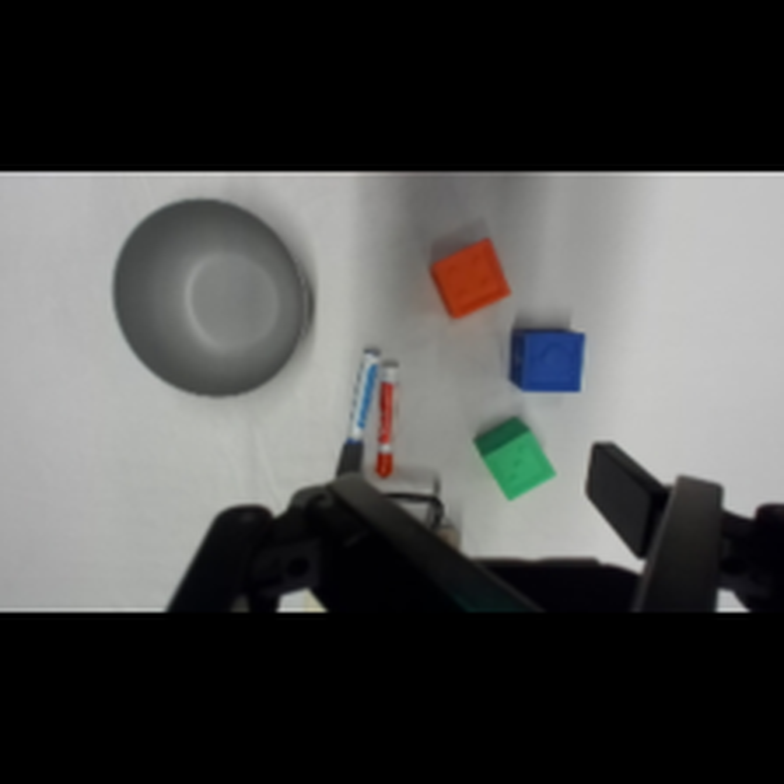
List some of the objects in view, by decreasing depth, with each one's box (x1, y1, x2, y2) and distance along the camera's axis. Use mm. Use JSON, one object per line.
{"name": "red marker", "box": [378, 364, 399, 480], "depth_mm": 438}
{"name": "gray bowl", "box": [116, 200, 308, 396], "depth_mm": 436}
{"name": "blue marker", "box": [346, 350, 382, 444], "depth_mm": 436}
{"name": "green cube", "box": [476, 420, 556, 500], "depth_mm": 411}
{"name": "blue cube", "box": [511, 329, 584, 392], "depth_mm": 388}
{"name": "orange cube", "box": [430, 238, 511, 318], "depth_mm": 383}

